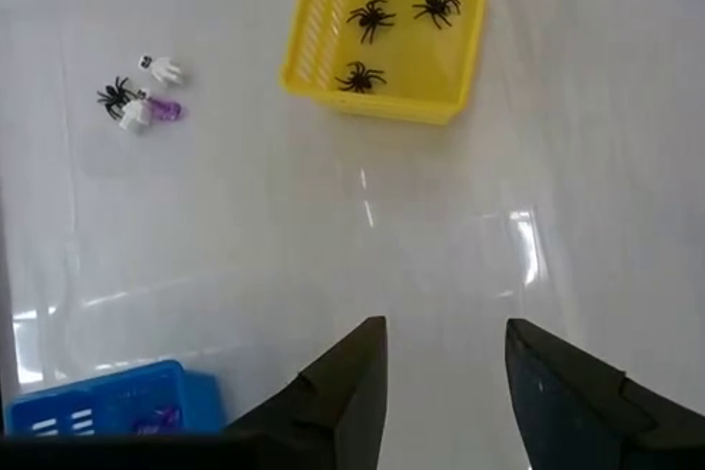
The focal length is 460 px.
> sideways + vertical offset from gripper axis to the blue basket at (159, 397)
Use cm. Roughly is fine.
18 centimeters left and 14 centimeters down
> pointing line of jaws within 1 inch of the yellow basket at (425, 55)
nope
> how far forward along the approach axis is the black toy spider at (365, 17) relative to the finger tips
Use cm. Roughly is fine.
approximately 27 centimeters
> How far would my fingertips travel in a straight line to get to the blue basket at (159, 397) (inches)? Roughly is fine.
approximately 11 inches
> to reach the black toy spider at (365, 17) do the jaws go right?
nope
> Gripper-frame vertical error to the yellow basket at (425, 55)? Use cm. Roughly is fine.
8 centimeters up
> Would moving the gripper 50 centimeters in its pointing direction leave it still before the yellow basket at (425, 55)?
nope
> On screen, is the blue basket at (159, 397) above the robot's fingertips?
nope
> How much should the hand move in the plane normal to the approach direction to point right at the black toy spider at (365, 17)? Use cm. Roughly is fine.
4 centimeters left and 10 centimeters up
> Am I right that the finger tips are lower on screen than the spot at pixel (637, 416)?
nope
